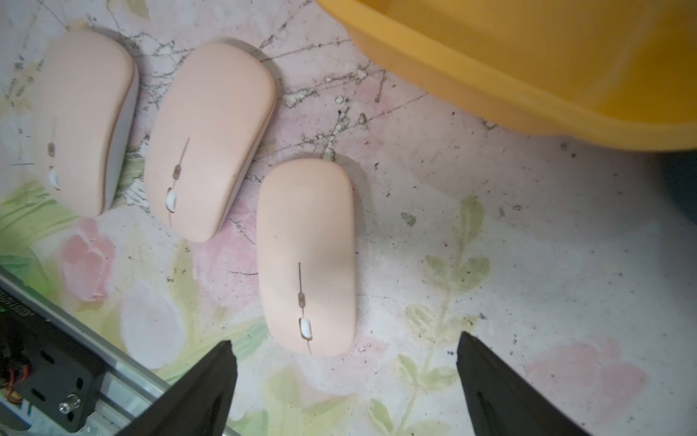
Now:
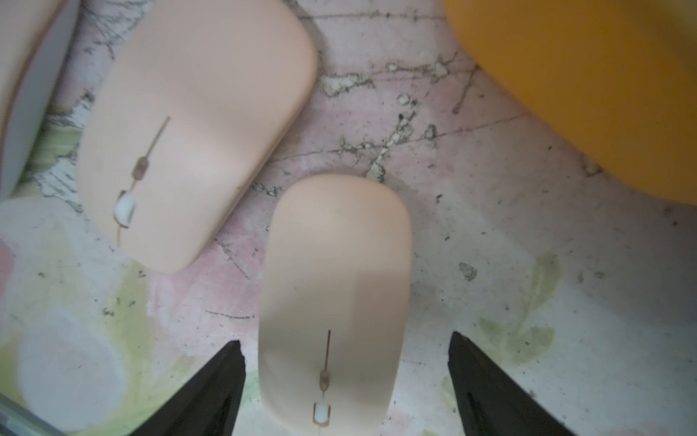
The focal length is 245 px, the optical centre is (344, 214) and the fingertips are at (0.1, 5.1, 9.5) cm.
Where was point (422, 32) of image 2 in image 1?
[344, 51]
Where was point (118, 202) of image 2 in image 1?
[167, 196]
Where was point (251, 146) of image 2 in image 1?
[237, 148]
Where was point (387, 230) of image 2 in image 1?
[333, 191]
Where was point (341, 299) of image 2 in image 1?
[305, 241]
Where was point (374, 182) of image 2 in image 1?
[328, 161]
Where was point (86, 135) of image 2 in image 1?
[147, 160]
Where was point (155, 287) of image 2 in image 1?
[196, 258]
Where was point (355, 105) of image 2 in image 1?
[308, 110]
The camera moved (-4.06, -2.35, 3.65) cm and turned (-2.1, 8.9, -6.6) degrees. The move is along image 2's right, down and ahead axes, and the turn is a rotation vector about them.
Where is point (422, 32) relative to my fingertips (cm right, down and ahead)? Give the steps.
Same point in image 1: (344, 51)
Lens distortion: small
Corrected for the turn = (344, 51) rotated by (2.1, -8.9, 6.6) degrees = (325, 36)
Disparity in x = 325 - 422 = -97 px
Pixels from centre = 325 - 344 = -19 px
Depth = (focal length * move right - pixels from centre * move ahead) / disparity = (245 * (-4.06) - (-19) * 3.65) / (-97) = (-994.7 - (-69.35)) / (-97) = -925.35 / (-97) = 9.5 cm
Right of the camera ≈ 3.0 cm
Down from the camera ≈ -6.6 cm
From the fingertips = (right, down, depth) - fingertips = (3.0, -6.6, 9.5) - (0.1, 5.1, 9.5) = (2.9, -11.7, 0.0) cm
Would the fingertips close on that exact spot? no
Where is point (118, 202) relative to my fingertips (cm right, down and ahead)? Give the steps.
Same point in image 1: (167, 196)
Lens distortion: small
Corrected for the turn = (167, 196) rotated by (2.1, -8.9, 6.6) degrees = (105, 158)
Disparity in y = 158 - 202 = -44 px
Pixels from centre = 158 - 214 = -56 px
Depth = (focal length * move down - pixels from centre * move ahead) / disparity = (245 * (-2.35) - (-56) * 3.65) / (-44) = (-575.75 - (-204.4)) / (-44) = -371.35 / (-44) = 8.4 cm
Right of the camera = (x - centre x) * depth / focal length = (118 - 344) * 8.4 / 245 = -7.7 cm
Down from the camera = (y - centre y) * depth / focal length = (202 - 214) * 8.4 / 245 = -0.4 cm
From the fingertips = (right, down, depth) - fingertips = (-7.7, -0.4, 8.4) - (0.1, 5.1, 9.5) = (-7.8, -5.5, -1.1) cm
Would the fingertips close on that exact spot? no
